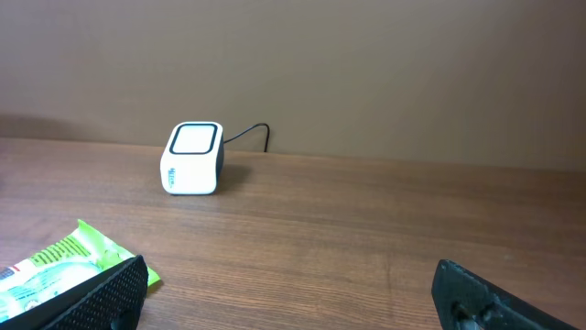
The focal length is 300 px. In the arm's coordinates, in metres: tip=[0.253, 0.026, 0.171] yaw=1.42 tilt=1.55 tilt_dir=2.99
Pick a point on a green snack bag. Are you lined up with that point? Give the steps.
Green snack bag: at (59, 267)
Where the gripper would land if it went straight down: below the image
Gap right in the image: about -0.218 m
Gap up in the image: about 0.140 m
Image right, in the arm's axes = (cos(yaw), sin(yaw)) = (cos(1.42), sin(1.42)) = (0.150, 0.989)
Image up, in the arm's axes = (-sin(yaw), cos(yaw)) = (-0.989, 0.150)
Move = gap right * image right + gap up * image up = -0.218 * (0.150, 0.989) + 0.140 * (-0.989, 0.150) = (-0.171, -0.195) m
Goal = tip + move = (0.253, 0.026) + (-0.171, -0.195) = (0.082, -0.169) m
Distance to move = sqrt((-0.171)^2 + (-0.195)^2) = 0.259 m
Lined up (within 0.02 m)? 0.259 >= 0.02, so no
